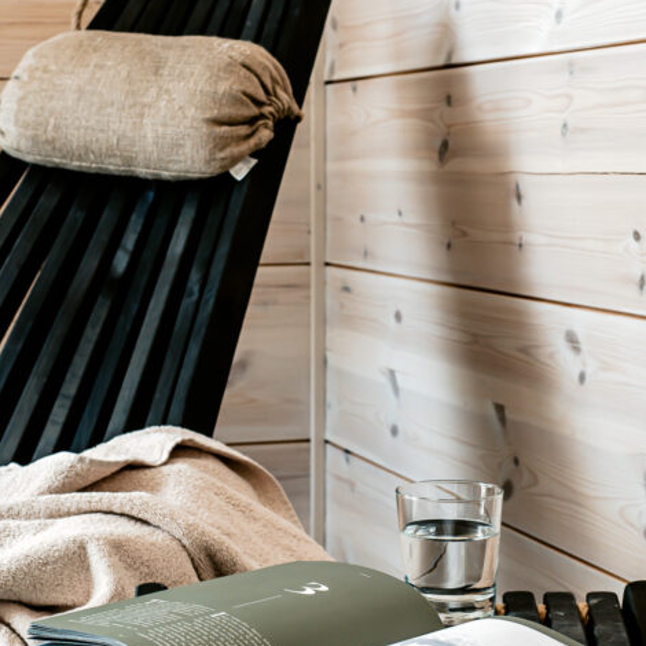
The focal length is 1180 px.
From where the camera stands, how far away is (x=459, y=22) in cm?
154

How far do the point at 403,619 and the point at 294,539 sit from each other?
0.42 m

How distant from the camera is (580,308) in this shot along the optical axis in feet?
4.25

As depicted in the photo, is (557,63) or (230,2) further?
(230,2)

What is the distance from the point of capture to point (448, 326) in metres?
1.60

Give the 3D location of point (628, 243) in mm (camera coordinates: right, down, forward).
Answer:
(308, -79, 1200)

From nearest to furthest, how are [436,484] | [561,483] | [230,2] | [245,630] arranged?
[245,630], [436,484], [561,483], [230,2]

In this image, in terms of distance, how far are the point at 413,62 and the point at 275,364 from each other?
611 mm

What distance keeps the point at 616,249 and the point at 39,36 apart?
1095mm

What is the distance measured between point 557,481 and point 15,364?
2.15 ft

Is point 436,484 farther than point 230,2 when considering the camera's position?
No

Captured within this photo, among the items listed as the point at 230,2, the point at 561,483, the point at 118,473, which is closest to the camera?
the point at 118,473

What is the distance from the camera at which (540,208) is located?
1.36 metres

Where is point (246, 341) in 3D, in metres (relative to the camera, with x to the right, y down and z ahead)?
(-0.13, 0.03, 2.03)

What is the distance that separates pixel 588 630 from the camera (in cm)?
81

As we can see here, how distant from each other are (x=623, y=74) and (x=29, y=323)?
747 millimetres

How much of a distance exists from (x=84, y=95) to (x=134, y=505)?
0.69 meters

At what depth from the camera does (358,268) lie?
1.91 meters

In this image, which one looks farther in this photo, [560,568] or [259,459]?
[259,459]

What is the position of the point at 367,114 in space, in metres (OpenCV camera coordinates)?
(0.07, -0.32, 1.85)

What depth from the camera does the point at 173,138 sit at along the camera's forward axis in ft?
4.77

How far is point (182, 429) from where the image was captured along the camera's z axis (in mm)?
1231

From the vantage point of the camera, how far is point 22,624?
883 millimetres
